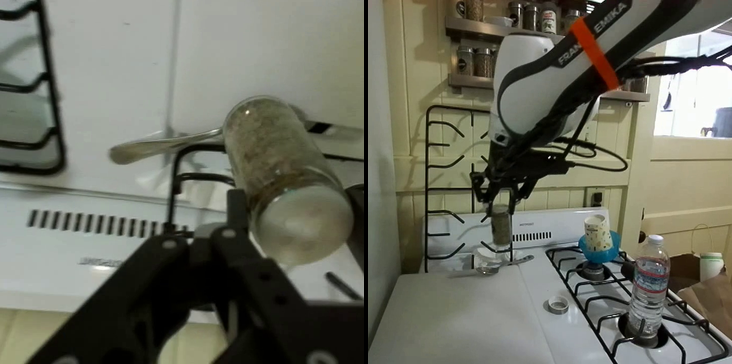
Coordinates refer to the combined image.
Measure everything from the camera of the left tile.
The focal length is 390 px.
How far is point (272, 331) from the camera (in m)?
0.076
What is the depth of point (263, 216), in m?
0.155
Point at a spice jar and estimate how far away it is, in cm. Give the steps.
Position in the image: (275, 146)
Edge pixels: (245, 193), (327, 164)
Apparent size = √((327 − 245)² + (193 − 164)²) = 87 px
Real size ≈ 3.8 cm
Distance from the camera = focal length × real size / apparent size = 390 × 3.8 / 87 = 17.0 cm
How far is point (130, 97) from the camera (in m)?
0.352
